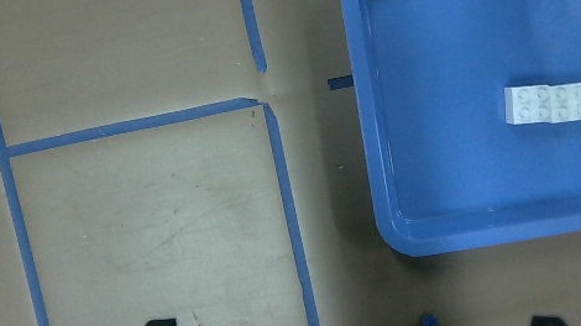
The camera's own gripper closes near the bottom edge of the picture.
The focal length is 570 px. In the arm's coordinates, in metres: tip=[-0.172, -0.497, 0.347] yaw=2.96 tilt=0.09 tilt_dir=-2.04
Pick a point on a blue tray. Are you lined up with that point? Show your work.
Blue tray: pixel (459, 16)
Spot straight below the gripper: (319, 172)
Error right in the image ≈ 0.126 m
Error up in the image ≈ 0.137 m
Image right, in the arm's axes = (cos(yaw), sin(yaw)) = (cos(2.96), sin(2.96)) = (-0.984, 0.181)
Image up, in the arm's axes = (-sin(yaw), cos(yaw)) = (-0.181, -0.984)
Move = error right × image right + error up × image up = 0.126 × (-0.984, 0.181) + 0.137 × (-0.181, -0.984) = (-0.149, -0.112) m
Goal = tip + move = (-0.172, -0.497) + (-0.149, -0.112) = (-0.321, -0.609) m
Distance to move = √((-0.149)² + (-0.112)²) = 0.186 m
Lined up (within 0.02 m)? 0.186 ≥ 0.02, so no
